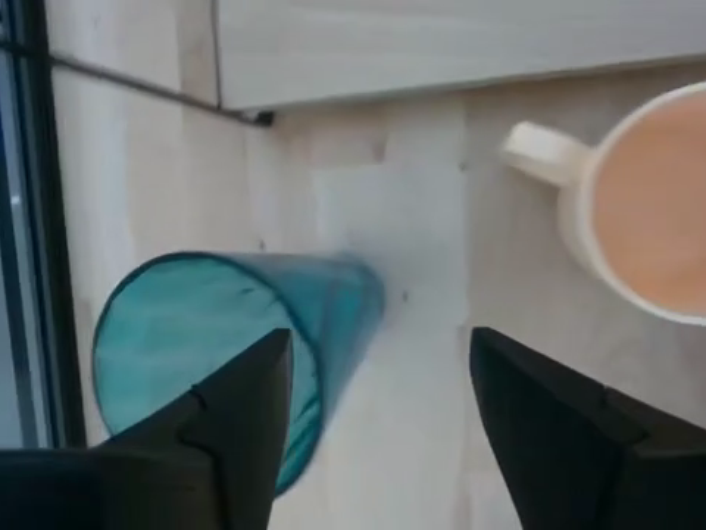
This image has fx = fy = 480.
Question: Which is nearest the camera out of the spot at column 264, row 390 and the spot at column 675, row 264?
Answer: The spot at column 264, row 390 is the nearer one.

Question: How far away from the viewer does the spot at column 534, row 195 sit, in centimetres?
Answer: Around 26.6 centimeters.

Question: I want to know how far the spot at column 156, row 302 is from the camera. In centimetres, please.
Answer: It's 16.4 centimeters away.

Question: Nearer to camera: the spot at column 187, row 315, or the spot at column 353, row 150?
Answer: Should be the spot at column 187, row 315.

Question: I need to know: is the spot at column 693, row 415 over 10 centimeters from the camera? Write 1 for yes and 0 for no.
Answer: 1

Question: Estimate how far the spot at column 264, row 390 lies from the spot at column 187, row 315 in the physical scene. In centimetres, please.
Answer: Around 9.9 centimeters, point to point.

